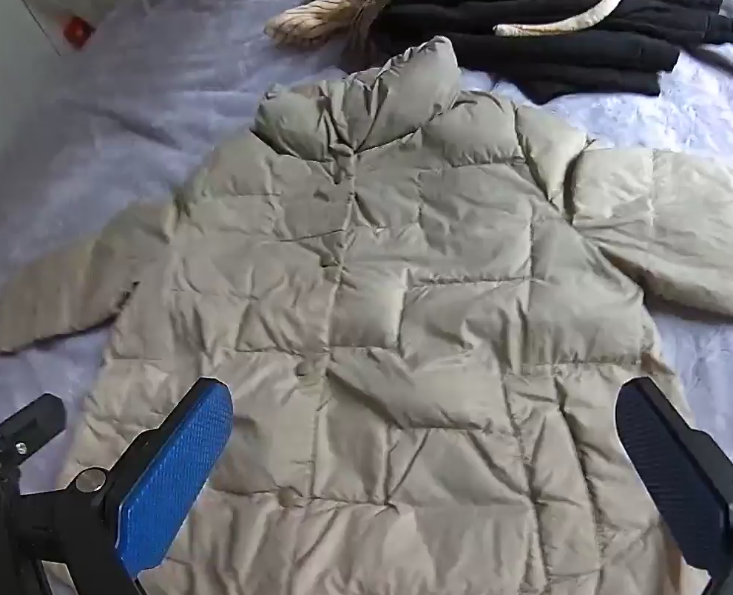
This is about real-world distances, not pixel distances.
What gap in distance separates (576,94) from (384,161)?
0.23m

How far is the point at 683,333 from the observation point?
0.27 meters

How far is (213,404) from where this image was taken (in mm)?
116

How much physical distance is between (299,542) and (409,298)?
20.2 centimetres

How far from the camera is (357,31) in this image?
543 millimetres

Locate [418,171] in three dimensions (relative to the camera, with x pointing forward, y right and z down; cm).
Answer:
(40.7, 4.7, -11.6)

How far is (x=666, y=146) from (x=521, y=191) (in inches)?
6.54

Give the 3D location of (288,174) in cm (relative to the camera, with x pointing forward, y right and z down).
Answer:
(47.5, -8.6, -13.0)

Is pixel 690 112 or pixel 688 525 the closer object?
pixel 688 525

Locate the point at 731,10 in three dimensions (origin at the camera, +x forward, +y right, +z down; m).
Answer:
(0.344, 0.449, -0.353)

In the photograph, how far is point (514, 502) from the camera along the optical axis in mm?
245

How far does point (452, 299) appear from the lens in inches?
13.35

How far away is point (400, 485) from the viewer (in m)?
0.28

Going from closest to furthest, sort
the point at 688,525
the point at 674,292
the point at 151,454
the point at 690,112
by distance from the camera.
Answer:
the point at 688,525 < the point at 151,454 < the point at 674,292 < the point at 690,112

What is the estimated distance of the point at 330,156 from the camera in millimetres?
472

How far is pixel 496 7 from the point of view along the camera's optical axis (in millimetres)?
441

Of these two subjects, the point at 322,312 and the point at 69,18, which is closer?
the point at 322,312

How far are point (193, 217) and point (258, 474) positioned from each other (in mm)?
313

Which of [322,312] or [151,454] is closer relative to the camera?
[151,454]

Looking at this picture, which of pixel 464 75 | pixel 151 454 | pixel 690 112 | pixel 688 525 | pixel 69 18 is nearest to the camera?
pixel 688 525

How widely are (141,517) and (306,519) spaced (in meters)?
0.24

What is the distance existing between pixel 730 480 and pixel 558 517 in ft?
0.65

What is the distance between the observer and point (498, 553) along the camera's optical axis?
0.756 ft
